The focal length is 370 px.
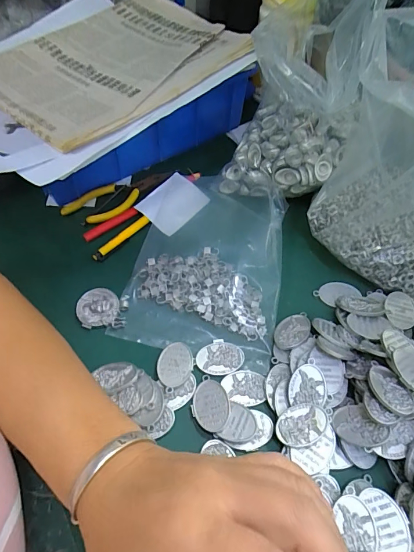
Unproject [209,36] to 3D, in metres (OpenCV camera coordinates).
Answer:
(0.003, -0.291, 0.452)

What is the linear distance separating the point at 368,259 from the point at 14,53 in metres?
0.44

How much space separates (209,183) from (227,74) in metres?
0.12

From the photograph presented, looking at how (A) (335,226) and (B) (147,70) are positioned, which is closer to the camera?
(A) (335,226)

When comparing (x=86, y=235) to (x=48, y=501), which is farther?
(x=86, y=235)

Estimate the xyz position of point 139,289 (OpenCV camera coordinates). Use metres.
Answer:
(-0.066, 0.013, 0.363)

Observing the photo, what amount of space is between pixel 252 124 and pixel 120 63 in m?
0.17

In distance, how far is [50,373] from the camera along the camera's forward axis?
23.1cm

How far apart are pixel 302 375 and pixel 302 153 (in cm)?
21.9

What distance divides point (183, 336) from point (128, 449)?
146mm

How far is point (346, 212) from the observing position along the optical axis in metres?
0.37

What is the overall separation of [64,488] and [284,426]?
163mm

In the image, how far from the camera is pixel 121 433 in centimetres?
21.0

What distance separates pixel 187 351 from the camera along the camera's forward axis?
1.082 feet

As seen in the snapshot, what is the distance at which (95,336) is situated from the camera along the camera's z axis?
1.110 ft

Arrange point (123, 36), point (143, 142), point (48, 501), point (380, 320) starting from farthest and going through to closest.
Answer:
1. point (123, 36)
2. point (143, 142)
3. point (380, 320)
4. point (48, 501)

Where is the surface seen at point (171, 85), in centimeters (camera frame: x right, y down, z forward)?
(-3.7, -20.0, 39.0)

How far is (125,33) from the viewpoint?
47.4 cm

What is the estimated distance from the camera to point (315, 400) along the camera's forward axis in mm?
299

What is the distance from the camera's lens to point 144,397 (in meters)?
0.30

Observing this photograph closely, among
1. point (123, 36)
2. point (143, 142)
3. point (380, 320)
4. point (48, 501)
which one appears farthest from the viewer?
point (123, 36)

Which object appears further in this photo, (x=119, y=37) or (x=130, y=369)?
(x=119, y=37)

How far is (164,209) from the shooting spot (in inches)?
16.43
